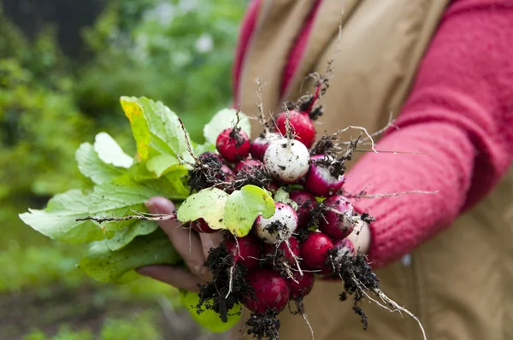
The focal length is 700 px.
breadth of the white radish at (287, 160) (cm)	3.0
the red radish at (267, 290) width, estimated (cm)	2.8
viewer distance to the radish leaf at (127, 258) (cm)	52.6
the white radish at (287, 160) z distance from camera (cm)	44.6
